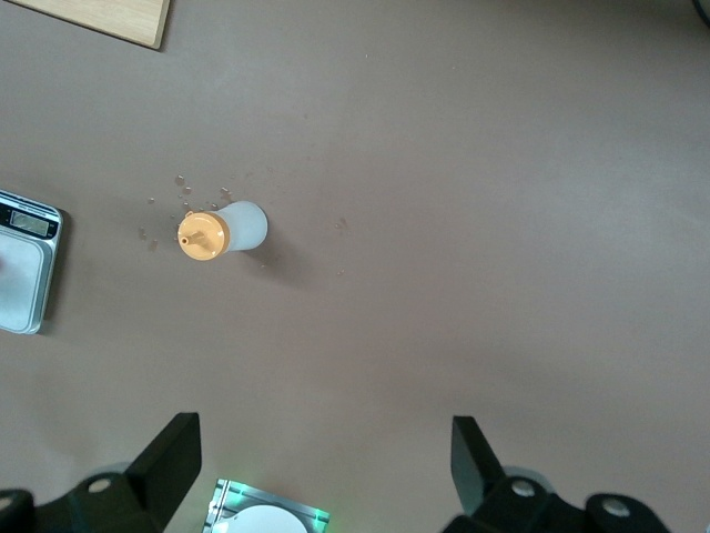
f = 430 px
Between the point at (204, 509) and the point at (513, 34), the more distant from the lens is the point at (204, 509).
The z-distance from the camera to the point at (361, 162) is 60.6 centimeters.
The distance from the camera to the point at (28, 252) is 61.5 centimeters.
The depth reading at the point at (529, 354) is 64.5 centimeters.
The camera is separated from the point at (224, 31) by 58.3 centimeters.
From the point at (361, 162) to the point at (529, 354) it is 38.0 centimeters.
